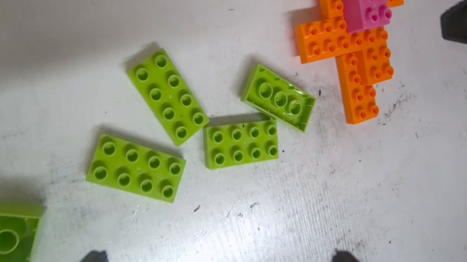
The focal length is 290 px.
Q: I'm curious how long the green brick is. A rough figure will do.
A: 6 centimetres
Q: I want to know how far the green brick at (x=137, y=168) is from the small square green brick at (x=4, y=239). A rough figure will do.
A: 8 centimetres
